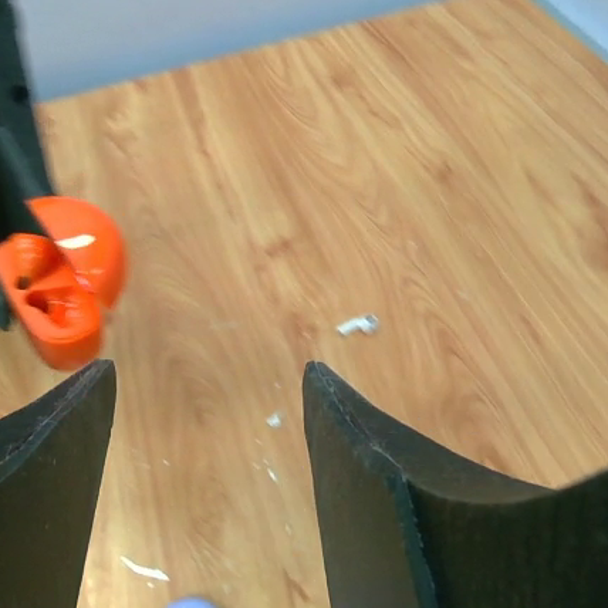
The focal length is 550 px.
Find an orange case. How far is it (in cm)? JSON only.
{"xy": [60, 277], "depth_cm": 16.5}
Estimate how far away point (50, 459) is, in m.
0.10
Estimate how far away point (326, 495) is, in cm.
11.6
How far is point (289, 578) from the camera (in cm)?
35.6
